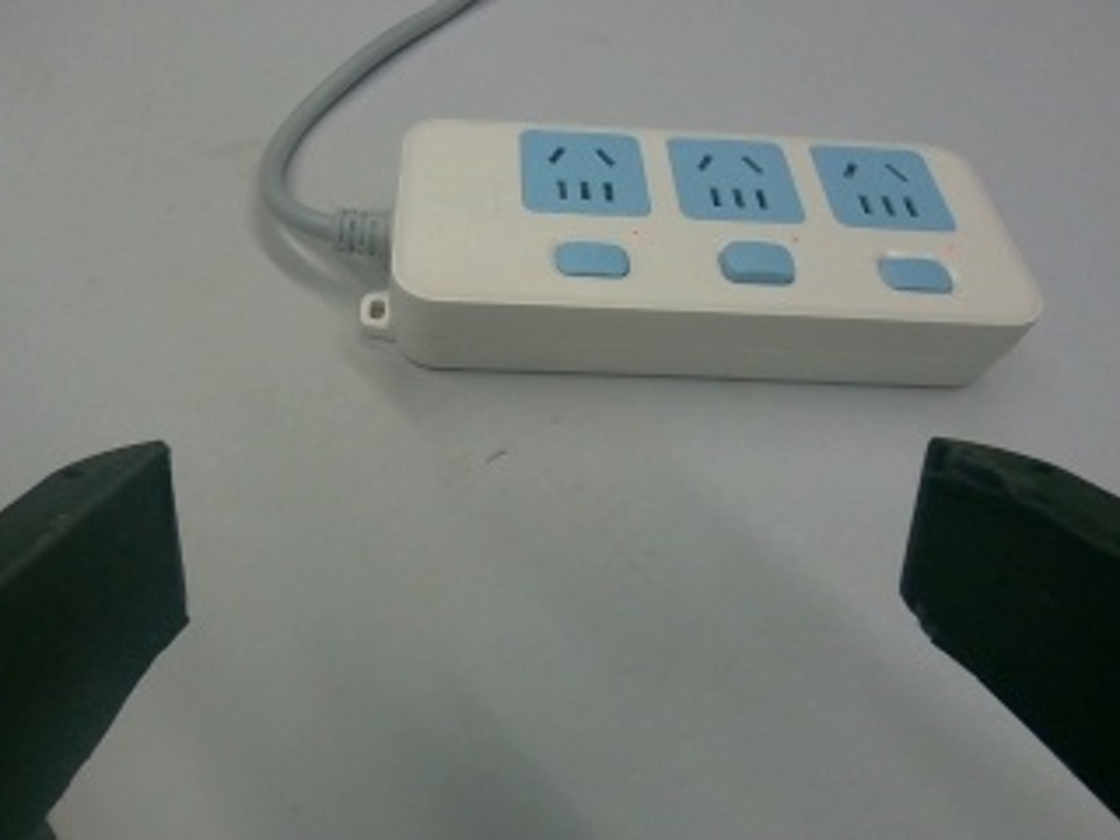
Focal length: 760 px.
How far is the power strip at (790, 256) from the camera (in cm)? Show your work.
Actual span ~ 16.4 cm
Endpoints: (392, 242), (1018, 265)
Apparent span = sqrt((1018 - 392)**2 + (265 - 242)**2) = 626 px
Depth = focal length * actual span / apparent span = 760 * 16.4 / 626 = 19.9 cm
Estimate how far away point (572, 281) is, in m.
0.187
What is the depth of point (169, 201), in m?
0.236
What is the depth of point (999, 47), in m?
0.309
